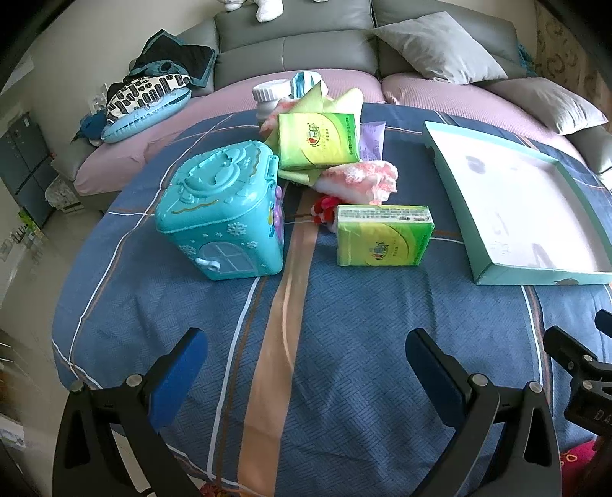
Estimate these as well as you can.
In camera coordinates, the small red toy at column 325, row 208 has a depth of 18.4 cm.
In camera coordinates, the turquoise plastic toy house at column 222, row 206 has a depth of 11.9 cm.
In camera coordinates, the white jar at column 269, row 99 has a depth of 23.2 cm.
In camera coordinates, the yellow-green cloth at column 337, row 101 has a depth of 17.7 cm.
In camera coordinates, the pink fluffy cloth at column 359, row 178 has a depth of 15.7 cm.
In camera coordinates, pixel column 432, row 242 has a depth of 17.6 cm.
